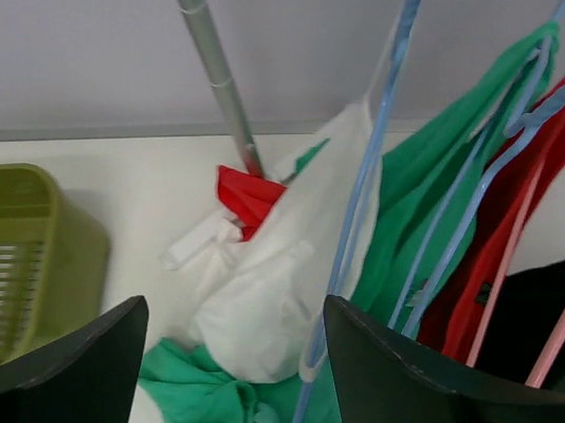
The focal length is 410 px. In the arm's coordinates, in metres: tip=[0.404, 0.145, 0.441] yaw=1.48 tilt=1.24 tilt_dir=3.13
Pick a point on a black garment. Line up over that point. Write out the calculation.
Black garment: at (535, 295)
Where the gripper would land: (316, 379)
Error right in the image ≈ 0.203 m
Error up in the image ≈ 0.054 m
Image right, in the arm's axes = (cos(yaw), sin(yaw)) = (cos(1.48), sin(1.48)) = (0.091, 0.996)
Image up, in the arm's axes = (-sin(yaw), cos(yaw)) = (-0.996, 0.091)
Move = error right × image right + error up × image up = 0.203 × (0.091, 0.996) + 0.054 × (-0.996, 0.091) = (-0.035, 0.207) m
Target = tip + move = (0.404, 0.145) + (-0.035, 0.207) = (0.369, 0.352) m
Length of the move = √((-0.035)² + 0.207²) = 0.210 m
Already lined up (within 0.02 m)? 0.210 ≥ 0.02, so no
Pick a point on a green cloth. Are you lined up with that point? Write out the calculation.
Green cloth: at (420, 168)
Where the gripper would land: (316, 379)
Error right in the image ≈ 0.119 m
Error up in the image ≈ 0.163 m
Image right, in the arm's axes = (cos(yaw), sin(yaw)) = (cos(1.48), sin(1.48)) = (0.091, 0.996)
Image up, in the arm's axes = (-sin(yaw), cos(yaw)) = (-0.996, 0.091)
Move = error right × image right + error up × image up = 0.119 × (0.091, 0.996) + 0.163 × (-0.996, 0.091) = (-0.152, 0.133) m
Target = tip + move = (0.404, 0.145) + (-0.152, 0.133) = (0.252, 0.278) m
Length of the move = √((-0.152)² + 0.133²) = 0.202 m
Lined up (within 0.02 m)? 0.202 ≥ 0.02, so no
